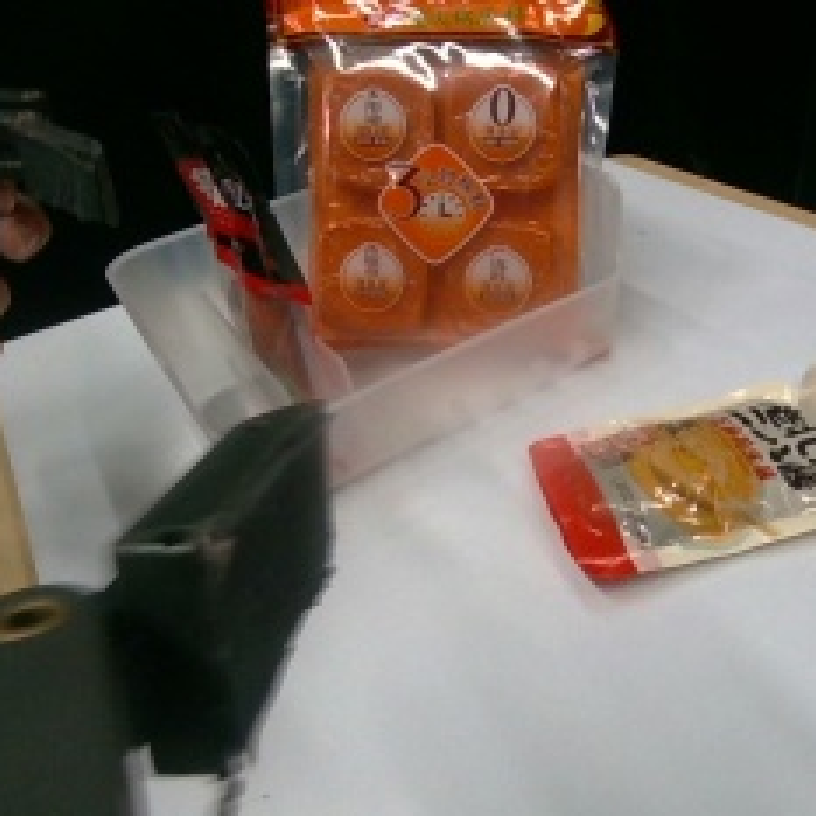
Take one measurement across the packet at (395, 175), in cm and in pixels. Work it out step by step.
Physical size ≈ 16.7 cm
Opposite edges: (278, 175), (586, 175)
Size in pixels = 586 − 278 = 308 px
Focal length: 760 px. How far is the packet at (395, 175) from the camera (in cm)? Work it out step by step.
Distance from the camera = focal length × physical size / size in pixels = 760 × 16.7 / 308 = 41.2 cm
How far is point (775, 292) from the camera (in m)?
0.46
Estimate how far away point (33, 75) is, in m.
1.01
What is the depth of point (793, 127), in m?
1.54
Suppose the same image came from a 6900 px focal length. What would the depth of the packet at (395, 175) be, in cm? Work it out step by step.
Distance from the camera = focal length × physical size / size in pixels = 6900 × 16.7 / 308 = 374.1 cm
